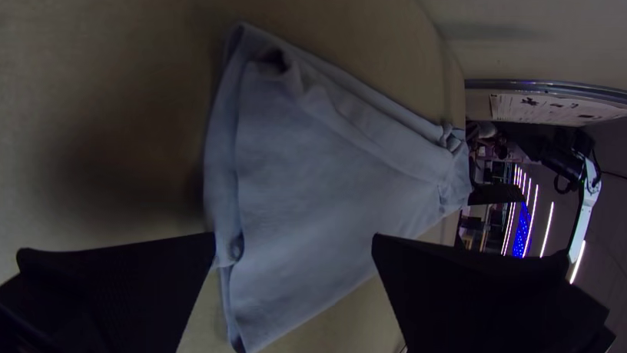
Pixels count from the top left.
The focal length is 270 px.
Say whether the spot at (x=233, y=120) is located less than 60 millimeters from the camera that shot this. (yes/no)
no
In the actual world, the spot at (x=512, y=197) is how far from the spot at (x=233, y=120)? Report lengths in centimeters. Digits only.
145.0
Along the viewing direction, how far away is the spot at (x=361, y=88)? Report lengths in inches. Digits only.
8.3
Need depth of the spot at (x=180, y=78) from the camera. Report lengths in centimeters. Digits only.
10.5
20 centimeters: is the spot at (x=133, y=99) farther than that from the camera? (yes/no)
no
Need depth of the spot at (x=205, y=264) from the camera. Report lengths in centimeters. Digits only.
9.4
